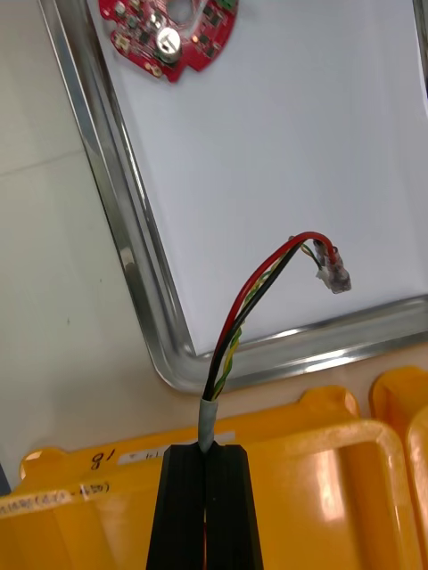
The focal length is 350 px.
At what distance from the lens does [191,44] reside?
0.778 ft

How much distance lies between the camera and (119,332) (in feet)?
0.93

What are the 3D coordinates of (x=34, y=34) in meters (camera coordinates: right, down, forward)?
(-0.121, -0.176, 0.244)

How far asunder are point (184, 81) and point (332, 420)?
0.26 meters

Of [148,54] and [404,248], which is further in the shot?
[404,248]

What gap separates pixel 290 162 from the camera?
0.26m

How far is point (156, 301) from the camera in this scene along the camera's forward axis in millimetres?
261

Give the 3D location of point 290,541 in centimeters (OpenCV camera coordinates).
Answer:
(7.6, 23.1, 31.4)

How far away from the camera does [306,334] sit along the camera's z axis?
0.903 ft

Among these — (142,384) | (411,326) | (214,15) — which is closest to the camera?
(214,15)

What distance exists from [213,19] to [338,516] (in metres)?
0.41

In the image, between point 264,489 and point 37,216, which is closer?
point 37,216

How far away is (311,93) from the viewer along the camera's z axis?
24.6 centimetres

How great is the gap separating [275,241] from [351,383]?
133mm

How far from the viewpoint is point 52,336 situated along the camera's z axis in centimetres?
28.5

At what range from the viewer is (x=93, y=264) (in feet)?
0.90

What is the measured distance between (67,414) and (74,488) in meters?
0.07
